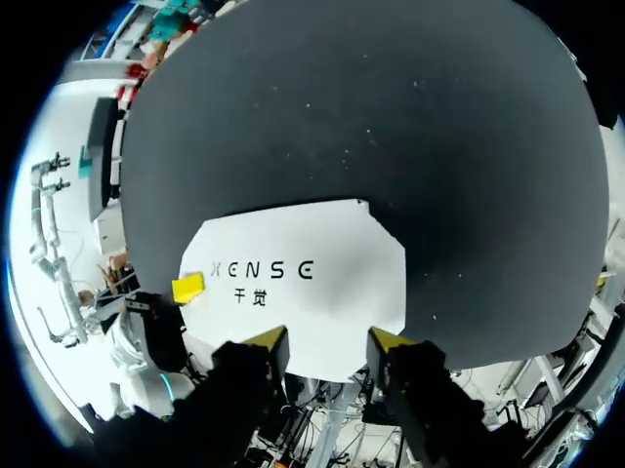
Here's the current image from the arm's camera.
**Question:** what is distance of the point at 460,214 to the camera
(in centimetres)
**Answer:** Approx. 17.2 cm

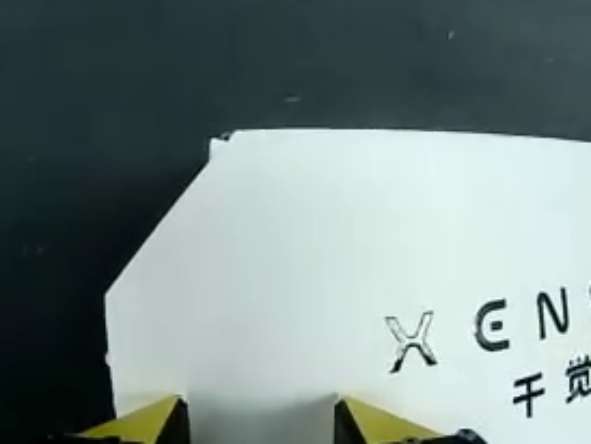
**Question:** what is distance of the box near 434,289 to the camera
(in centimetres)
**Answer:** Approx. 11.8 cm

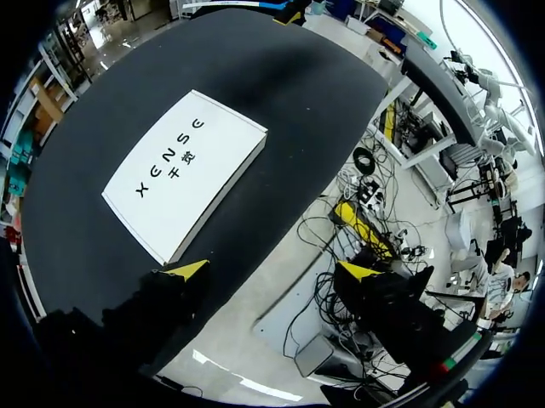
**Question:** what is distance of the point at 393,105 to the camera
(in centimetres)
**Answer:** Approx. 140.3 cm

